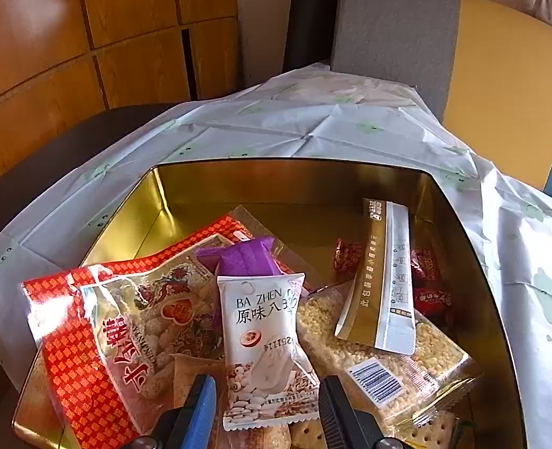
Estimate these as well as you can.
how far the point at (254, 226) from the point at (148, 185)
(in m) Return JSON.
=> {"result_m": 0.115}
What distance separates the point at (267, 425) from the camera? (in m) Return JSON.
=> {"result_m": 0.129}
the camera and the point at (254, 226) less than 0.1 m apart? Return JSON.
=> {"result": false}
Using depth, how far is the point at (111, 315) from the point at (259, 318)? (in m) Return JSON.
=> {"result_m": 0.119}
What's the range from the camera to the point at (465, 203)? (in m) Return JSON.
=> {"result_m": 0.334}
